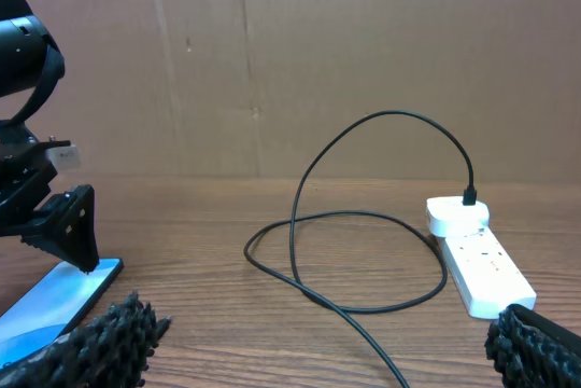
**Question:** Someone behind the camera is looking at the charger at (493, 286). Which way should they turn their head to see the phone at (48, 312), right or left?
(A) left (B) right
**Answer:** (A)

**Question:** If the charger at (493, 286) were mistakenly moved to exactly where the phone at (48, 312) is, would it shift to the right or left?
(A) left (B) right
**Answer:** (A)

